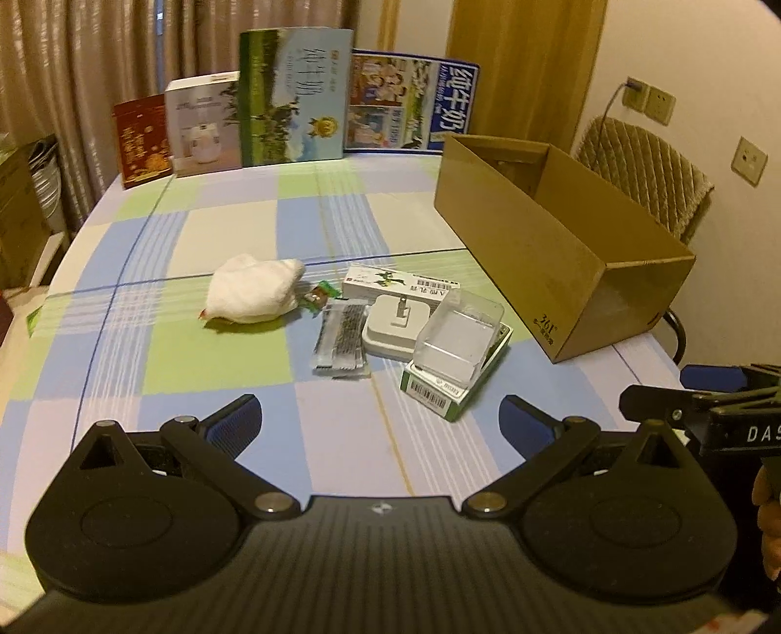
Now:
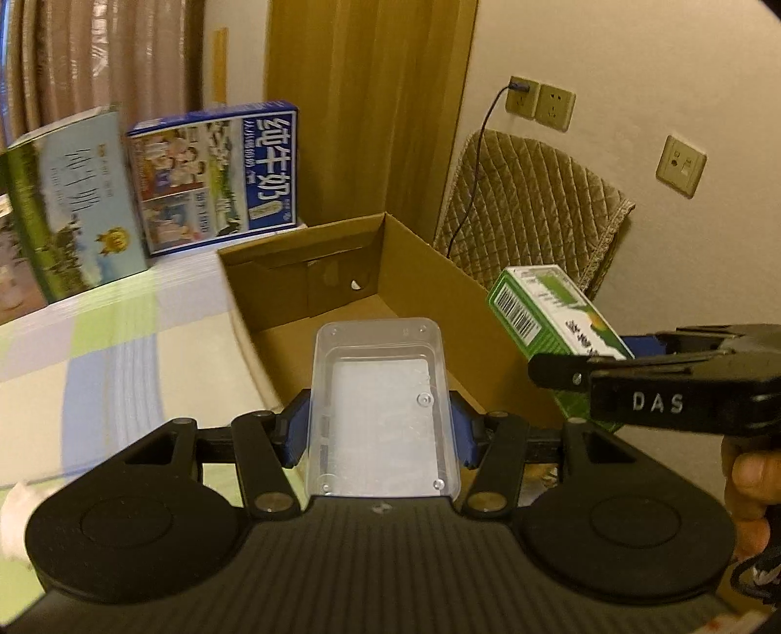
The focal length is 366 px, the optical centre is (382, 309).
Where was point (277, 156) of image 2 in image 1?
[459, 98]
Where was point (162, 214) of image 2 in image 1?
[363, 119]
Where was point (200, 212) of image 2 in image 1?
[393, 125]
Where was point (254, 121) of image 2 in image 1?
[448, 67]
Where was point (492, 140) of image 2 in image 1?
[610, 125]
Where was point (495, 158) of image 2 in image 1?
[612, 139]
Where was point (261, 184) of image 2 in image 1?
[444, 116]
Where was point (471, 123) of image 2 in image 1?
[594, 110]
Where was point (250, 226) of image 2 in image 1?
[428, 146]
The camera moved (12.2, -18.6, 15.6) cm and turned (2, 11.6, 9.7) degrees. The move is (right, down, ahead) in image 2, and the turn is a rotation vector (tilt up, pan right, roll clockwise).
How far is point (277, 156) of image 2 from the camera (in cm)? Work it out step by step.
Same point in image 1: (459, 98)
Lens distortion: too large to triangulate
Estimated depth ≈ 55.1 cm
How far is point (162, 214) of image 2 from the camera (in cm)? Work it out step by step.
Same point in image 1: (363, 119)
Lens distortion: too large to triangulate
Estimated depth ≈ 50.8 cm
